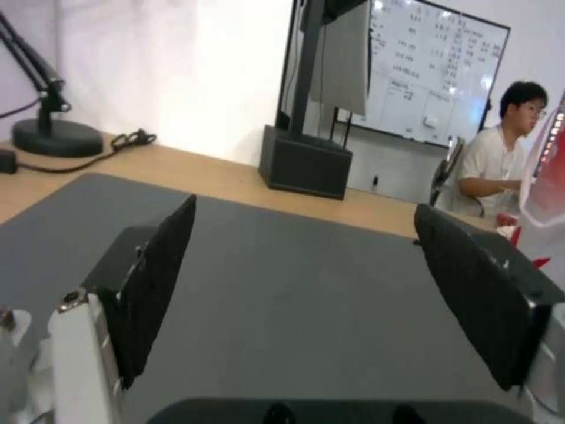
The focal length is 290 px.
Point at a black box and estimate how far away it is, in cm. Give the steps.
Position in the image: (311, 165)
Edge pixels: (261, 155), (348, 172)
Apparent size = √((348 − 261)² + (172 − 155)²) = 89 px
True size ≈ 22.2 cm
Distance from the camera = focal length × true size ÷ apparent size = 290 × 22.2 ÷ 89 = 72.3 cm
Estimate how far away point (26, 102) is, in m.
0.68
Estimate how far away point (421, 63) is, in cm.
276.0
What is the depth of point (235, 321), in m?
0.28
